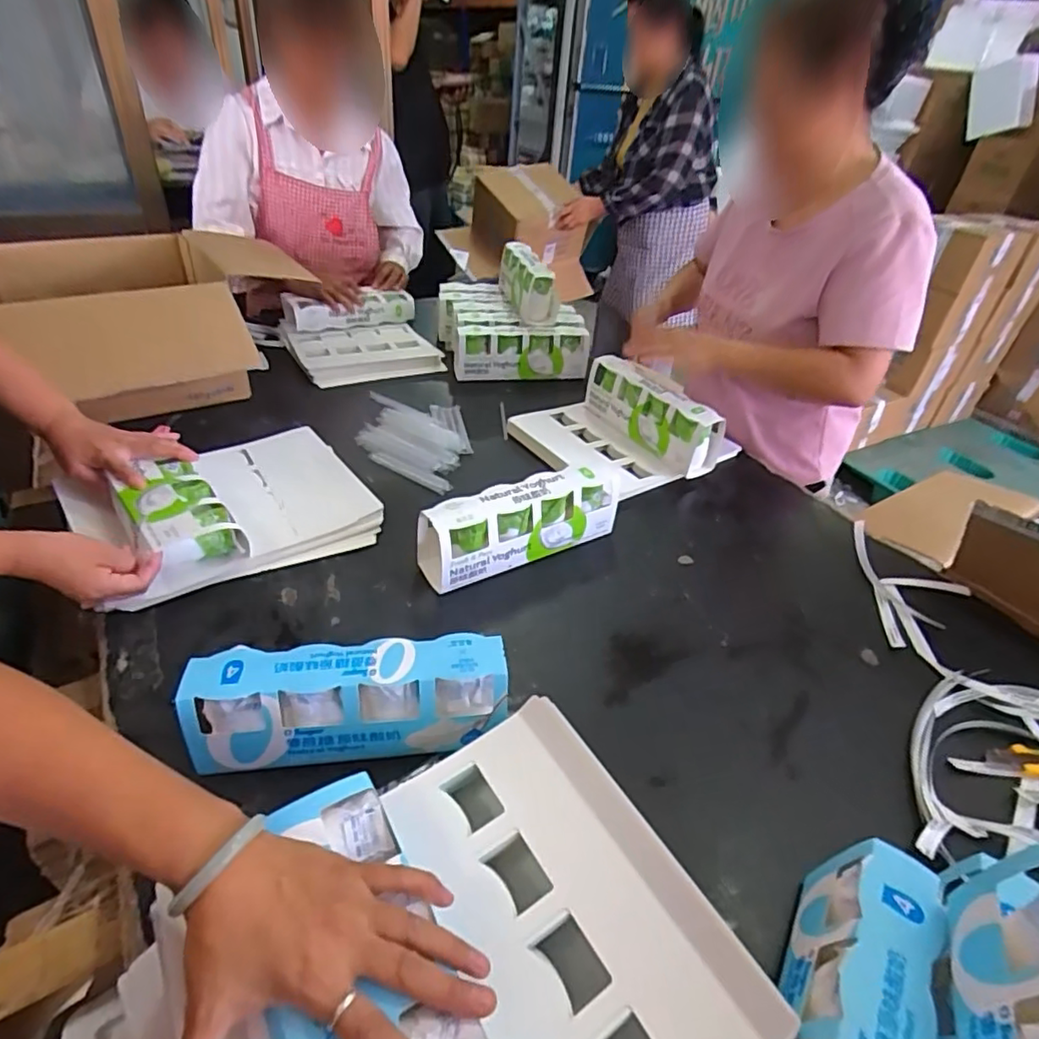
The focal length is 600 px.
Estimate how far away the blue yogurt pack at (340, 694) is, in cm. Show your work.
Opposite edges: (175, 713), (508, 682)
Actual size ≈ 30.5 cm
Size in pixels = sqrt((508 - 175)^2 + (713 - 682)^2) = 334 px
Distance from the camera = focal length * actual size / size in pixels = 600 * 30.5 / 334 = 54.8 cm
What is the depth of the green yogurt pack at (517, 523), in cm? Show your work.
Opposite edges: (416, 559), (619, 486)
Actual size ≈ 28.1 cm
Size in pixels = sqrt((619 - 416)^2 + (559 - 486)^2) = 216 px
Distance from the camera = focal length * actual size / size in pixels = 600 * 28.1 / 216 = 78.1 cm
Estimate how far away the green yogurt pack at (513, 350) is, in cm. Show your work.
Opposite edges: (453, 353), (589, 353)
Actual size ≈ 28.7 cm
Size in pixels = 589 - 453 = 136 px
Distance from the camera = focal length * actual size / size in pixels = 600 * 28.7 / 136 = 126.6 cm
